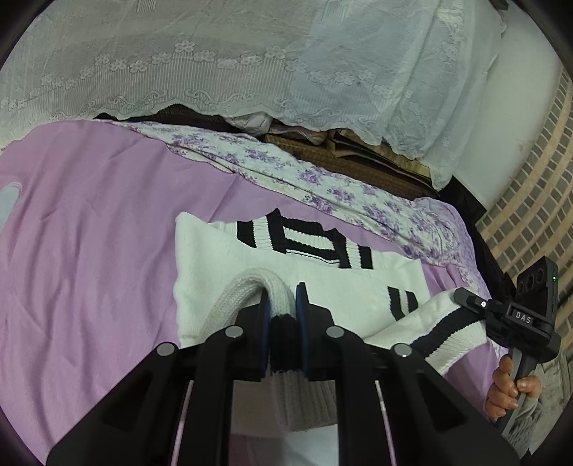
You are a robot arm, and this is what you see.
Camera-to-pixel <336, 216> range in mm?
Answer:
about 395 millimeters
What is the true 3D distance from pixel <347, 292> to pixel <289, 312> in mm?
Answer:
about 201 millimeters
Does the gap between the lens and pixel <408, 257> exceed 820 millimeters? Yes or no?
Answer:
no
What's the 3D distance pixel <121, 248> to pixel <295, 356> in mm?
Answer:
about 234 millimeters
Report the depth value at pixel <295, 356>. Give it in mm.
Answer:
about 85 millimeters
